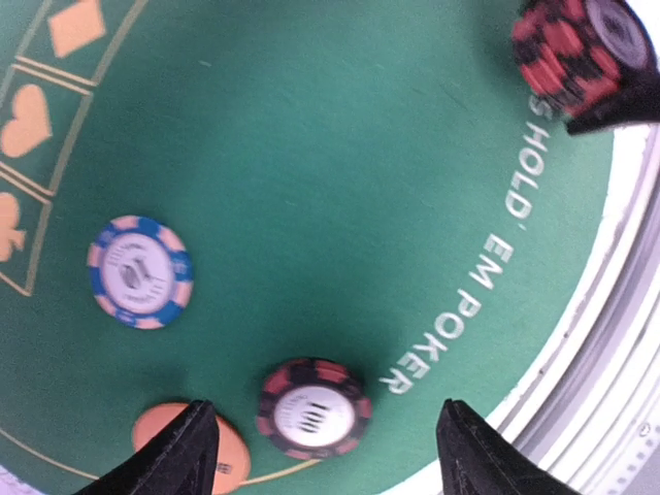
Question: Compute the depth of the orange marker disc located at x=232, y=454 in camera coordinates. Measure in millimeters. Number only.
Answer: 118

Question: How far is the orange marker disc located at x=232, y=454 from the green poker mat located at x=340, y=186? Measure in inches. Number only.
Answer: 4.3

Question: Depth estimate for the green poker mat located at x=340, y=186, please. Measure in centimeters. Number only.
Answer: 11.5

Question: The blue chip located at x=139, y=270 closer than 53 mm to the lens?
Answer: no

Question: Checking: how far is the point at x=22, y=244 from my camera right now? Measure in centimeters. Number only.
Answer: 10.8

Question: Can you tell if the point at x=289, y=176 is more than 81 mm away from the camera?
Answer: yes

